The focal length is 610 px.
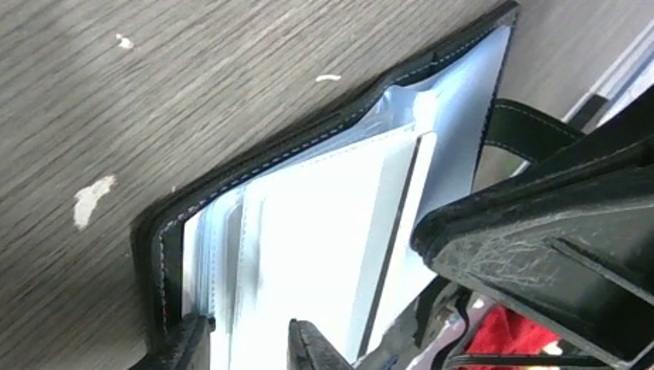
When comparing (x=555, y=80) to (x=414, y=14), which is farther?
(x=555, y=80)

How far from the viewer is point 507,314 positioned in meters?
0.592

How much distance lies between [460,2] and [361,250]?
74mm

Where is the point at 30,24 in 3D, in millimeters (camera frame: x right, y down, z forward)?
(-38, -20, 76)

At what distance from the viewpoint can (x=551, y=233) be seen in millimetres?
183

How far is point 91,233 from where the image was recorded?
4.05 inches

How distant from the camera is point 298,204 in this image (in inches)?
5.86

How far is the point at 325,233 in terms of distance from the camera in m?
0.163

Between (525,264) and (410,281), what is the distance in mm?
42

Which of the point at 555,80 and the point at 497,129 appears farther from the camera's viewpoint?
the point at 555,80

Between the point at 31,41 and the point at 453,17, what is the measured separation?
0.131 m

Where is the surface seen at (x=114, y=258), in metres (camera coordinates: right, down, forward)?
(-0.040, 0.014, 0.112)

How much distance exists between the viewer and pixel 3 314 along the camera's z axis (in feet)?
0.311

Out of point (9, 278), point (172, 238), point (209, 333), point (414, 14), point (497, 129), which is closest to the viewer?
point (9, 278)

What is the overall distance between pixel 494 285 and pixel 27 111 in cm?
14.9

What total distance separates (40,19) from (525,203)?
14.6cm

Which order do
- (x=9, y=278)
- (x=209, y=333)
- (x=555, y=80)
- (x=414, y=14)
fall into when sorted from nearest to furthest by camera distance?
(x=9, y=278), (x=209, y=333), (x=414, y=14), (x=555, y=80)

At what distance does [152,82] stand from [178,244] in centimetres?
3.6

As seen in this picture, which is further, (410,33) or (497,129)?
(497,129)

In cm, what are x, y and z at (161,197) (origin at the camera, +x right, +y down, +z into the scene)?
(-3.2, 0.2, 11.5)

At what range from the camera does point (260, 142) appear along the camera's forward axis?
0.438 ft

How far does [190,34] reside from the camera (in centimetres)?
10.1

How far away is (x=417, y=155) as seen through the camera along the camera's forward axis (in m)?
0.177
